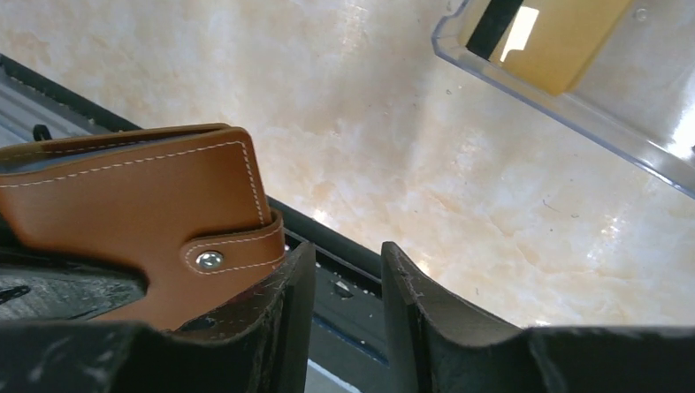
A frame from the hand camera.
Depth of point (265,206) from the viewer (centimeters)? I'd say 14.4 centimeters.
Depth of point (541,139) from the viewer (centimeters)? I'd say 21.0 centimeters.
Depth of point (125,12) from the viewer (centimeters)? I'd say 32.9 centimeters.
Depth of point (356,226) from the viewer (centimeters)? I'd say 29.8 centimeters.
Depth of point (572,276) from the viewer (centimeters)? I'd say 23.1 centimeters.
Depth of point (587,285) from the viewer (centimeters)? I'd say 22.9 centimeters.
